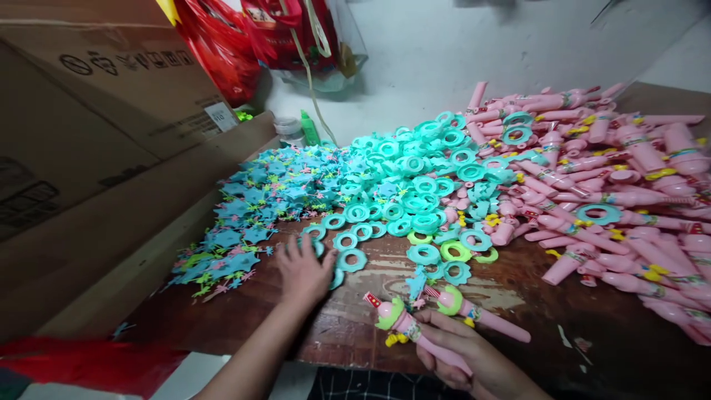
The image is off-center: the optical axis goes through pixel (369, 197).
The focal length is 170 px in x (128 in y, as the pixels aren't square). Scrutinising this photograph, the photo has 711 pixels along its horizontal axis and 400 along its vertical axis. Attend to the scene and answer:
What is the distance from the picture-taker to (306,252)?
0.347m

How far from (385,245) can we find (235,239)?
34.1cm

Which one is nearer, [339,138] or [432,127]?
[432,127]

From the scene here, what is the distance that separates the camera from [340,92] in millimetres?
552

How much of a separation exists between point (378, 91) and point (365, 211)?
0.507 metres

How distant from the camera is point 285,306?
0.271m

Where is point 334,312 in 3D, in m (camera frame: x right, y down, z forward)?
(-0.062, 0.267, 0.306)

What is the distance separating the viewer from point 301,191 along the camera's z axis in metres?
0.376

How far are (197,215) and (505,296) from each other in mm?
673

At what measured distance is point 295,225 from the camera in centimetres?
45.4

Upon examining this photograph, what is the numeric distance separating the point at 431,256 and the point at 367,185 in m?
0.276

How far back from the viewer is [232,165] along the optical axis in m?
0.623

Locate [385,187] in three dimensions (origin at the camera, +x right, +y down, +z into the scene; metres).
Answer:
(0.038, -0.036, 0.426)

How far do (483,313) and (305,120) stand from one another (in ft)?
2.743

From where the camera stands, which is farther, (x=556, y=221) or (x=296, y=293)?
(x=556, y=221)

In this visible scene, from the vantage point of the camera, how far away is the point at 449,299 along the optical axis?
0.932ft

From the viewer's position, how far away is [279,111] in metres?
0.632

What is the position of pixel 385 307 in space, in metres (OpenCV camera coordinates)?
(0.023, 0.217, 0.260)

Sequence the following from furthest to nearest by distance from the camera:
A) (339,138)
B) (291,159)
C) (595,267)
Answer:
(339,138) → (291,159) → (595,267)

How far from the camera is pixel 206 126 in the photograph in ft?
1.366

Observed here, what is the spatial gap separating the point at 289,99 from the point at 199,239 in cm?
62.5

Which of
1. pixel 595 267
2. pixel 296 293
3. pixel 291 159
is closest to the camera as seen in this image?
pixel 296 293
